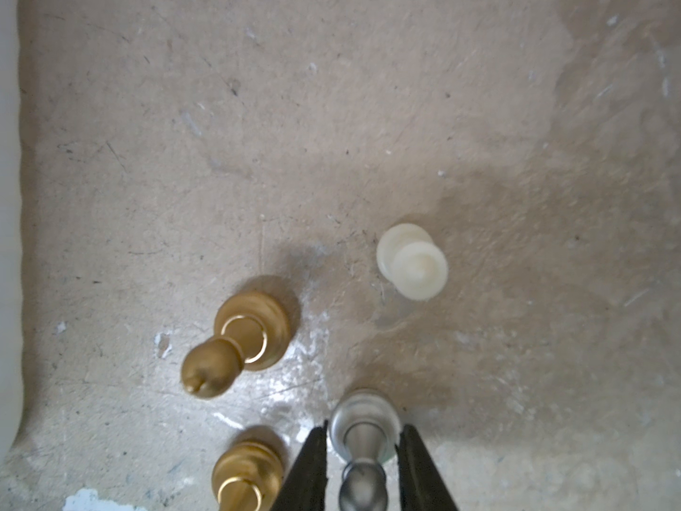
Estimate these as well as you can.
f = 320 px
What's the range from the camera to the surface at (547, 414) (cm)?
11 cm.
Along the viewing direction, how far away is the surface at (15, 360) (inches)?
5 in.
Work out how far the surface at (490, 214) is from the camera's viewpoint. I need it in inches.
4 in.
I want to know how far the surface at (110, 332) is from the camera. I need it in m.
0.12 m.
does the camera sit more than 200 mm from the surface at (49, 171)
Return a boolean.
False
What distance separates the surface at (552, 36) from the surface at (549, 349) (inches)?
4 in.
